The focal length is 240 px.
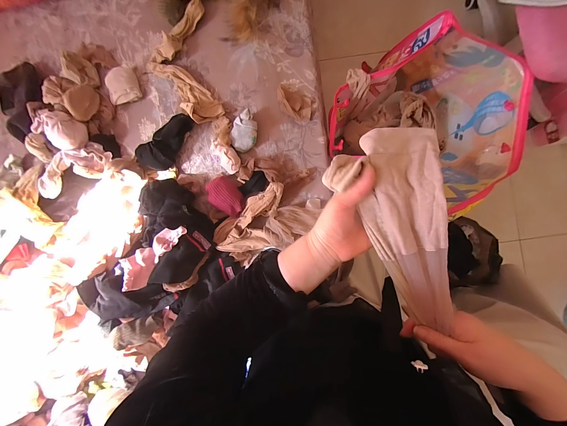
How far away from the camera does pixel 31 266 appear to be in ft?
1.713

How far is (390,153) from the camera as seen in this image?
0.250m

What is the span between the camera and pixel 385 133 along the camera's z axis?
25.4 cm

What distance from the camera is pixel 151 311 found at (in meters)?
0.443

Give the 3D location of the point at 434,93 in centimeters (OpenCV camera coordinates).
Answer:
(51.0, -40.5, 80.7)

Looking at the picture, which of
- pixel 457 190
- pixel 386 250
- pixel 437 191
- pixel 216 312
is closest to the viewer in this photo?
pixel 437 191

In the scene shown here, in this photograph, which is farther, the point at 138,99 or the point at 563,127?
the point at 563,127

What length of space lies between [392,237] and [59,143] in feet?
2.078

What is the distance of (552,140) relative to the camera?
867mm

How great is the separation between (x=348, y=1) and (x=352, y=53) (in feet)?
0.659

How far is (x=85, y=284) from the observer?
1.433 feet

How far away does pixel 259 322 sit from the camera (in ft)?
1.116

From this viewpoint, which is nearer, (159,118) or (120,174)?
(120,174)

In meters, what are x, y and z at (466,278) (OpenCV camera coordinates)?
(0.595, 0.212, 0.775)

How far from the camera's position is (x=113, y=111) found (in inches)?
21.53

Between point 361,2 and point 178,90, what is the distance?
1026 millimetres

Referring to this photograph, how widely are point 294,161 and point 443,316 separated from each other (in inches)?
15.66

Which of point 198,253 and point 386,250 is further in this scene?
point 198,253

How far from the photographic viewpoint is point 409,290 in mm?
278

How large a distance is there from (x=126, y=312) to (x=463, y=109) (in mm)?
1000

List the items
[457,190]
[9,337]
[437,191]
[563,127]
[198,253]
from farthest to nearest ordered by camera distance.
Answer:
[563,127] → [9,337] → [457,190] → [198,253] → [437,191]

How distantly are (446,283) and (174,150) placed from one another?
1.741 feet

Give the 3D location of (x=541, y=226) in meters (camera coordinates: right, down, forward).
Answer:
(1.098, 0.058, 1.016)
